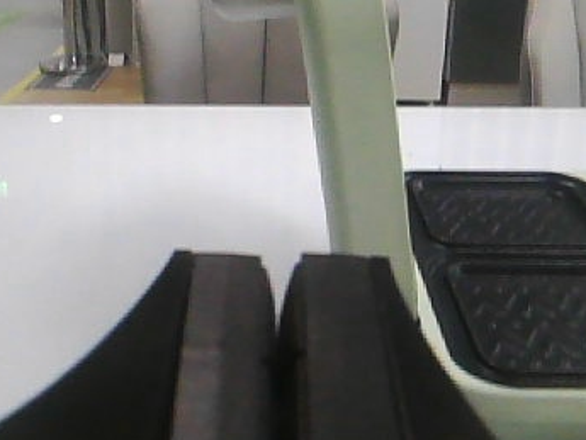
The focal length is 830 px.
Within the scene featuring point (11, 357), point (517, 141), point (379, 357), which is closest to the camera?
point (379, 357)

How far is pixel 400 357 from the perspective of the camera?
0.310 feet

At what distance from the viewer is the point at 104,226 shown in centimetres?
64.9

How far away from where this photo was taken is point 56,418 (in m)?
0.080

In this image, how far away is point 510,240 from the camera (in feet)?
1.667

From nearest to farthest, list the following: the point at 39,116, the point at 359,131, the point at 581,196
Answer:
the point at 359,131
the point at 581,196
the point at 39,116

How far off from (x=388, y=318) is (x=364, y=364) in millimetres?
11

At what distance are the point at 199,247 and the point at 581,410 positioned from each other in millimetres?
320

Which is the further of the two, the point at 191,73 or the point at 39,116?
the point at 191,73

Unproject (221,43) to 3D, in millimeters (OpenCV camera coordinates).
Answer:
(-140, -346, 1608)

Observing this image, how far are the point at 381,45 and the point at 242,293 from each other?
0.210 m

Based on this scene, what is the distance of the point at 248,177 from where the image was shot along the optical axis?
0.744 metres

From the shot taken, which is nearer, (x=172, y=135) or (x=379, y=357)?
(x=379, y=357)

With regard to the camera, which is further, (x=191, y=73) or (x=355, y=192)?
(x=191, y=73)

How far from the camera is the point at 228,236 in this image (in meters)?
0.637

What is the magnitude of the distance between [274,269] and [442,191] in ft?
0.421

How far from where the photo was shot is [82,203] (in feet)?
2.258

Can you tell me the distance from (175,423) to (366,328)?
0.027 metres

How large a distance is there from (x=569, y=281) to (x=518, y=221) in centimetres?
7.5

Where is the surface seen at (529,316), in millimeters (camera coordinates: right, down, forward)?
(118, 48, 430)

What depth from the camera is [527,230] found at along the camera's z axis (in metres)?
0.518

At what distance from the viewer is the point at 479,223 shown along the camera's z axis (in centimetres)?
52.8

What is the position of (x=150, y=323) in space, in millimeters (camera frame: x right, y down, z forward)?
(-17, 12, 99)
